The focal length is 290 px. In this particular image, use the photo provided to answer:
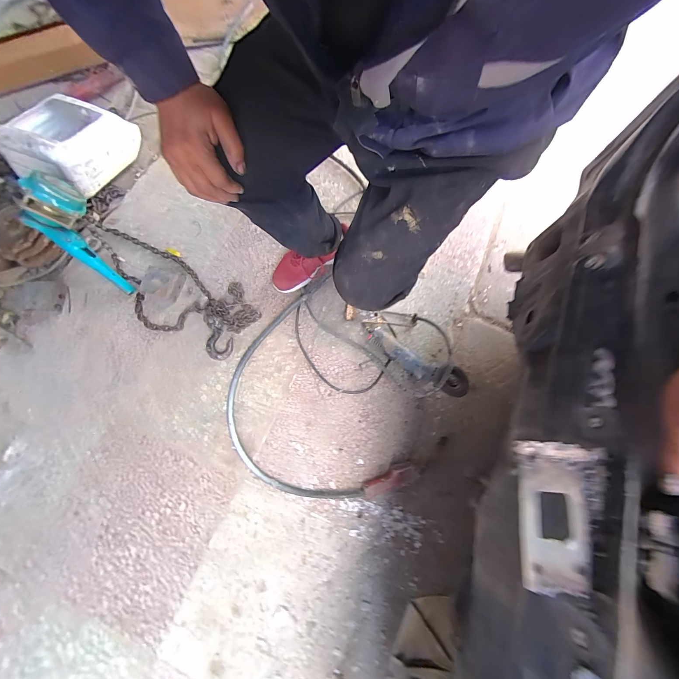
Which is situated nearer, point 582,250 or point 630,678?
point 630,678

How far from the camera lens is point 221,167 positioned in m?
0.419

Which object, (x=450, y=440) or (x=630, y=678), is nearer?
(x=630, y=678)

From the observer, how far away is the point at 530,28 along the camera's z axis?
168 mm

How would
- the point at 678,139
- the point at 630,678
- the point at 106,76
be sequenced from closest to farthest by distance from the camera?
the point at 630,678 → the point at 678,139 → the point at 106,76

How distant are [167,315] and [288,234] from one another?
468 millimetres

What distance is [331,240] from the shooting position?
2.598ft

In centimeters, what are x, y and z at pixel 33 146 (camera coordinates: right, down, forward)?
(-83.3, -52.7, 80.0)

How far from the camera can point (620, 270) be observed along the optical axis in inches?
14.85

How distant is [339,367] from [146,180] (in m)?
0.931

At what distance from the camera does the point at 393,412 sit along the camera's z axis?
0.810 meters

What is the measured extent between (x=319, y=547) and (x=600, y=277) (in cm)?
78.9

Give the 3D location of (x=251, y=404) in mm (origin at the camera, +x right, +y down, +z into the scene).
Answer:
(-243, 181, 810)

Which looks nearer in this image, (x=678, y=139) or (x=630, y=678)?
(x=630, y=678)

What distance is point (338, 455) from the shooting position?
2.545ft

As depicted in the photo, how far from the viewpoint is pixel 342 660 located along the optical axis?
0.660 metres

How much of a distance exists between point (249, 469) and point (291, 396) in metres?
0.214

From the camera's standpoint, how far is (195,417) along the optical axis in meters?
0.795

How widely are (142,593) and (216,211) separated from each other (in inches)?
42.29

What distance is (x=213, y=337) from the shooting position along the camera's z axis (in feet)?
2.746

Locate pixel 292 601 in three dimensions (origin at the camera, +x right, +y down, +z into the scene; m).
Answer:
(-0.112, 0.620, 0.685)

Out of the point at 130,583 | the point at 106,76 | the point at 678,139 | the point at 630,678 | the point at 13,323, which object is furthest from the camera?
the point at 106,76

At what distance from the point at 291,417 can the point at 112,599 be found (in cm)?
58.0
